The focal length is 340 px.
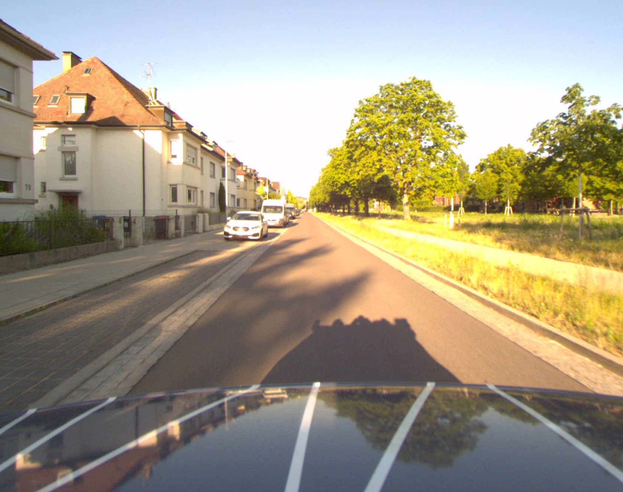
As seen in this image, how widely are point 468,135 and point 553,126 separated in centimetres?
1598

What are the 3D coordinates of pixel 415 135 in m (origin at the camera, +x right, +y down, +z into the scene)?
(8.81, -9.38, 27.75)

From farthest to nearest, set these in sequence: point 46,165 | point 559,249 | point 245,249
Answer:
point 46,165
point 245,249
point 559,249

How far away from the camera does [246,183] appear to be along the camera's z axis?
53.6 metres

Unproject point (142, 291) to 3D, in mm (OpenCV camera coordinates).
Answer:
(-3499, 904, 7210)

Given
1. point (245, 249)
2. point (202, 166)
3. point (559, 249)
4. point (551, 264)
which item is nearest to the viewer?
point (551, 264)

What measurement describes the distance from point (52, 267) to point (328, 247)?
29.8 feet

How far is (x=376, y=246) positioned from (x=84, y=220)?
36.3 ft

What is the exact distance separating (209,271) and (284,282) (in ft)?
8.59

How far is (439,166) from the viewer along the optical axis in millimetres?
26124

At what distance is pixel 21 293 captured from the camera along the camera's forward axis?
6.53 m

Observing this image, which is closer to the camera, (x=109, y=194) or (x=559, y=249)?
(x=559, y=249)

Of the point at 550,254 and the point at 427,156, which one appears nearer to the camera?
the point at 550,254

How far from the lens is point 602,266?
801 centimetres

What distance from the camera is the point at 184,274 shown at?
29.6 feet

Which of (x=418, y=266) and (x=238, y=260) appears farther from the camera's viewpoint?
(x=238, y=260)

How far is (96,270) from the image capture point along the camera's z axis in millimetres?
9061

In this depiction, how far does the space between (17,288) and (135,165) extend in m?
17.2

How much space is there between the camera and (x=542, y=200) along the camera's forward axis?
6023 centimetres

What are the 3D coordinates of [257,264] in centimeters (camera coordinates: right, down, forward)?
(-164, 52, 1052)

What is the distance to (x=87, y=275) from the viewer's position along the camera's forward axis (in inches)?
330

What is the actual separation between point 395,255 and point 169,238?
35.8ft

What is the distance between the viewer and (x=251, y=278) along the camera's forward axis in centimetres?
850
